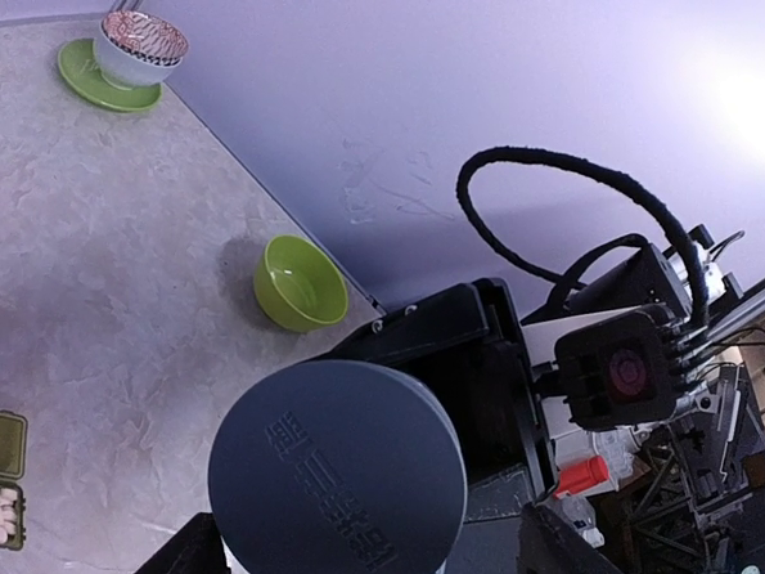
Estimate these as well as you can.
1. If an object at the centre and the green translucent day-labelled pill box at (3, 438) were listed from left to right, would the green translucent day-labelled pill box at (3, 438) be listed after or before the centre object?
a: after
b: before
b: before
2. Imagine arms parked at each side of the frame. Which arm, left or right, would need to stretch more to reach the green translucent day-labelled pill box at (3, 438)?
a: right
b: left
a: right
